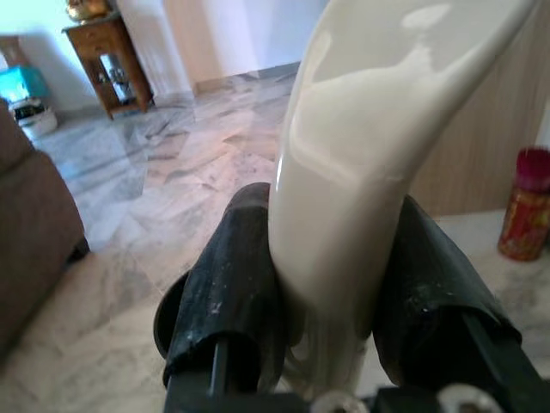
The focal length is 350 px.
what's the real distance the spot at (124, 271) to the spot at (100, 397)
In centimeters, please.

Approx. 46.9 centimeters.

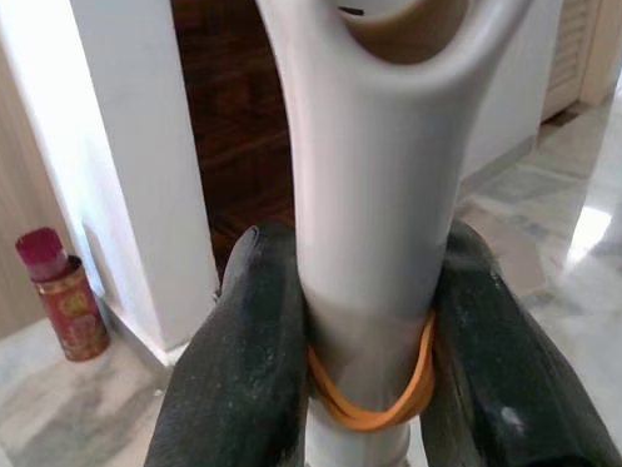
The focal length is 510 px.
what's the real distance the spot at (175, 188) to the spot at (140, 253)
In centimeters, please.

Approx. 13.1 centimeters.

